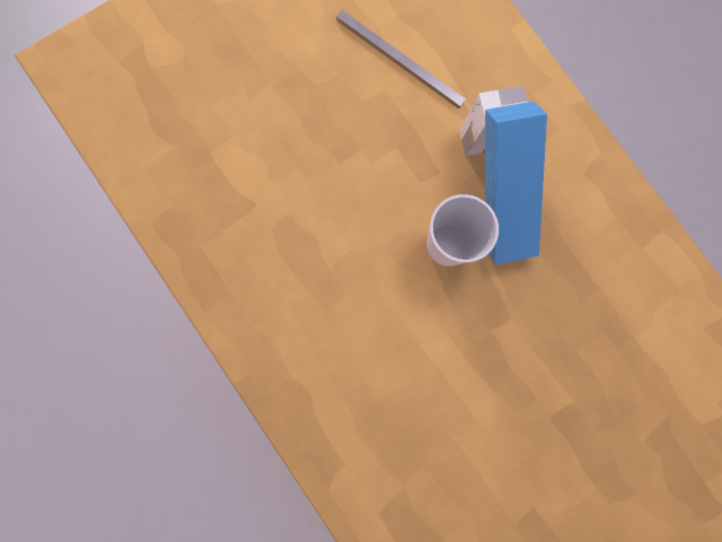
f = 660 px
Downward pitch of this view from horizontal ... 81°
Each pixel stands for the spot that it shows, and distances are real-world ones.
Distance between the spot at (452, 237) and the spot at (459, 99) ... 183 millimeters
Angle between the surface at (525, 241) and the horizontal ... 43°
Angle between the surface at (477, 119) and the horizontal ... 90°
